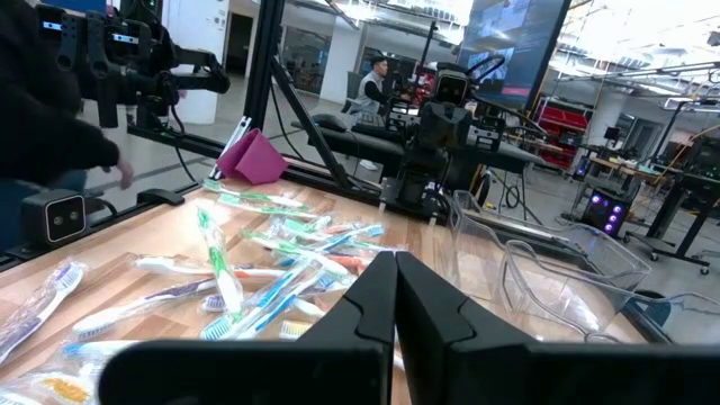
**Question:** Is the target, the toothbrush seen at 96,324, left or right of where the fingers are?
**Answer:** left

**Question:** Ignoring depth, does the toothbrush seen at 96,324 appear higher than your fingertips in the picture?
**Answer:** no

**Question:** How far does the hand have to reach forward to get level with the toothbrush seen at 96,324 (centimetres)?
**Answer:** about 14.2 cm

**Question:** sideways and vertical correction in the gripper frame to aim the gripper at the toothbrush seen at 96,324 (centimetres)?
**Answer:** left by 22.2 cm, then down by 13.6 cm

